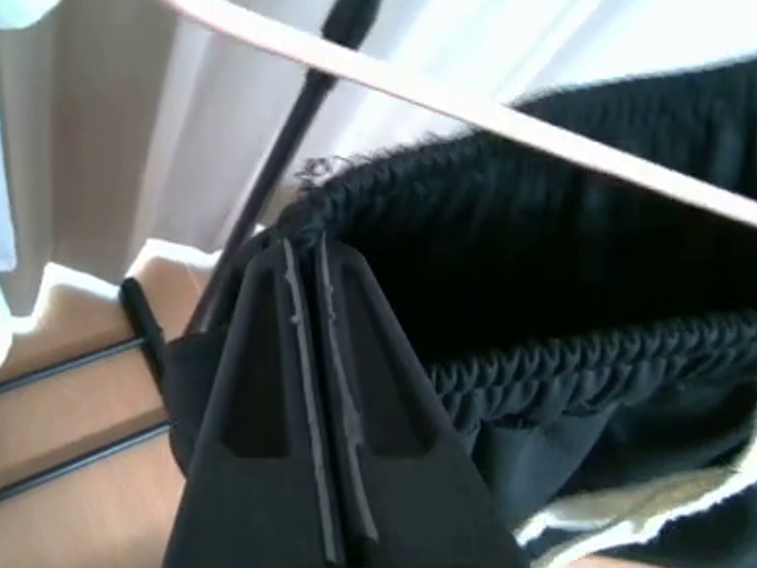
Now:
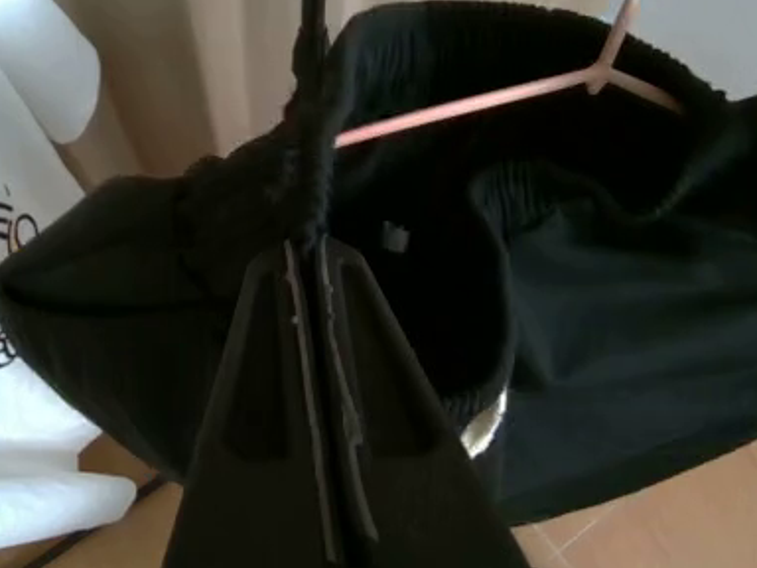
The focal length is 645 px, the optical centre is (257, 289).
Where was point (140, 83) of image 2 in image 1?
[99, 20]
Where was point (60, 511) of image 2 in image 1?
out of view
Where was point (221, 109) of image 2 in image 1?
[173, 91]
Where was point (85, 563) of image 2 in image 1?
out of view
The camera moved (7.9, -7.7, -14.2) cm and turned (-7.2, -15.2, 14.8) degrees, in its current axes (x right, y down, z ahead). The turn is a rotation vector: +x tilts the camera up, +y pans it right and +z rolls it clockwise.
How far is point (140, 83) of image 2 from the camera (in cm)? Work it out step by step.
In image 1: (99, 20)
Lens distortion: small
With the camera's turn undone = (99, 20) rotated by (7.2, 15.2, -14.8) degrees = (193, -37)
Disparity in y = -37 - 83 = -120 px
Pixels from centre = -37 - 289 = -326 px
Depth = (focal length * move down - pixels from centre * move ahead) / disparity = (645 * (-7.7) - (-326) * (-14.2)) / (-120) = (-4966.5 - 4629.2) / (-120) = -9595.7 / (-120) = 80.0 cm
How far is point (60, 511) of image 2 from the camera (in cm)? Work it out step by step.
In image 1: out of view, so can't triangulate
Estimated depth: about 68.2 cm
